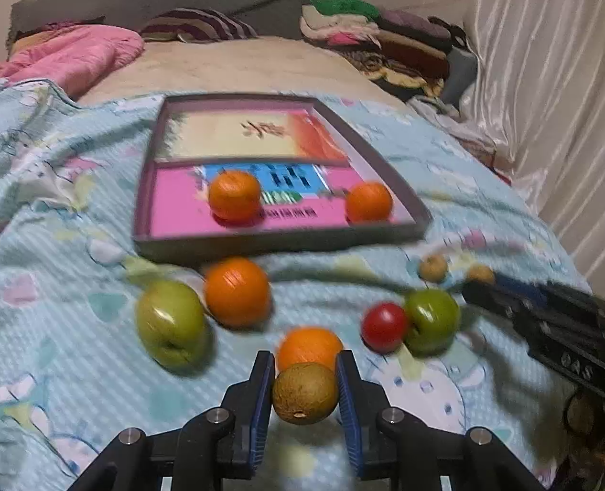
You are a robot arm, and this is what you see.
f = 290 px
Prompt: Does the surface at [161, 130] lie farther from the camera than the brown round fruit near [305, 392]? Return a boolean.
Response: true

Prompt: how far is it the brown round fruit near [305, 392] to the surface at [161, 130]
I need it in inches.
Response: 13 in

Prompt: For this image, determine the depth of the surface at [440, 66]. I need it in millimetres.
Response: 1464 mm

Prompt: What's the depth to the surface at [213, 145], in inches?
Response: 11 in

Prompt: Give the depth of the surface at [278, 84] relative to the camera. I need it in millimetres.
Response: 577 mm

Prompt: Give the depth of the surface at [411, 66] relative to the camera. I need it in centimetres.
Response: 147 cm

